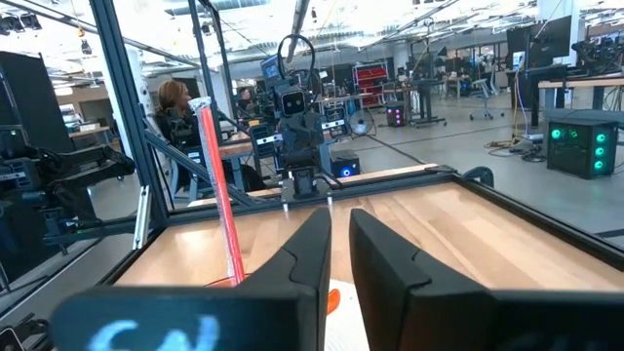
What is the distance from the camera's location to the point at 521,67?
3.544 meters

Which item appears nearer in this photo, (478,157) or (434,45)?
(478,157)

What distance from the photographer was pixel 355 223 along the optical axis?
9.6 cm

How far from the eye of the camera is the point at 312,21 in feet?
14.517

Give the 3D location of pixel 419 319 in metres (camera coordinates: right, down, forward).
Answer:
(0.019, 0.026, 0.056)

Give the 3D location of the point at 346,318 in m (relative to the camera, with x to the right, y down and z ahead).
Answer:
(0.043, 0.172, 0.373)

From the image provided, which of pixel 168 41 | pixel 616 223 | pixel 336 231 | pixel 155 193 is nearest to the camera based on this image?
pixel 336 231

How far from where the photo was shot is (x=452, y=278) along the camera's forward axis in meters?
0.062

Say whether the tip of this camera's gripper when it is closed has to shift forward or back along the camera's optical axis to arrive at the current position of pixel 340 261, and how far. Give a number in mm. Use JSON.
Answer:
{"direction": "forward", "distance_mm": 389}

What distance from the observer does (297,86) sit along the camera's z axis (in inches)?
24.29

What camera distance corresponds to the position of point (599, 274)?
38.9cm

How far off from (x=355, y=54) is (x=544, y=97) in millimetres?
2448

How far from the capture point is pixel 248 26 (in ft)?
13.946

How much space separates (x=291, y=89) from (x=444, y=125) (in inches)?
182.68

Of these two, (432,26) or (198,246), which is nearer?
(198,246)

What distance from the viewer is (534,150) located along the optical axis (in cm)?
340.0

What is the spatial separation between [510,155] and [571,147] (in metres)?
0.774

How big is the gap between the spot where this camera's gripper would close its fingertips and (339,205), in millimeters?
626

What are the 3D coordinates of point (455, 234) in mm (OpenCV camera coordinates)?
(246, 103, 531)

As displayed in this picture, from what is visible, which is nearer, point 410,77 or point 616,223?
point 616,223

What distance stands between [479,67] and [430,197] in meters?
4.855

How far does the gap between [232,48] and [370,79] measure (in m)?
2.025

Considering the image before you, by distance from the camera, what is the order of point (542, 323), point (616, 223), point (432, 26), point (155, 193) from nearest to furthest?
point (542, 323) → point (155, 193) → point (616, 223) → point (432, 26)

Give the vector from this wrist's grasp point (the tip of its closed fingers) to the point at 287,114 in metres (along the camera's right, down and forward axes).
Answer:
(-0.056, -0.133, 0.504)

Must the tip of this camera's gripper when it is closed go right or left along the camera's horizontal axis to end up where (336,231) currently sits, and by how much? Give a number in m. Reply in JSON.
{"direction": "right", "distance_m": 0.040}

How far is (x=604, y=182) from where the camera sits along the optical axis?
256.9 centimetres

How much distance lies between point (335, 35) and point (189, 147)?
10.622 ft
